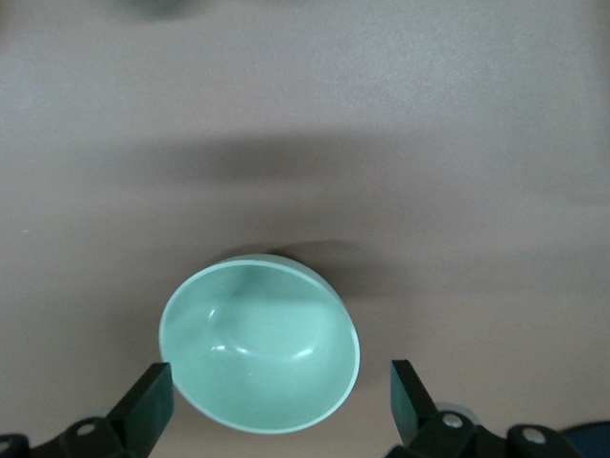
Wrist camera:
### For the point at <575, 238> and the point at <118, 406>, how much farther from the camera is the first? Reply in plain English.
It's 5.5 inches farther away.

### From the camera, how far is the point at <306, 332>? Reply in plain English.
It's roughly 11.3 inches from the lens.

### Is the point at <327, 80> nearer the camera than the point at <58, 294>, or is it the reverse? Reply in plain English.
The point at <327, 80> is nearer.

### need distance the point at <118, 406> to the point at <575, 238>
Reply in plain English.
That's roughly 11.3 inches.

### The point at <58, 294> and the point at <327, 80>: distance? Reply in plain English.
It's about 10.9 inches.

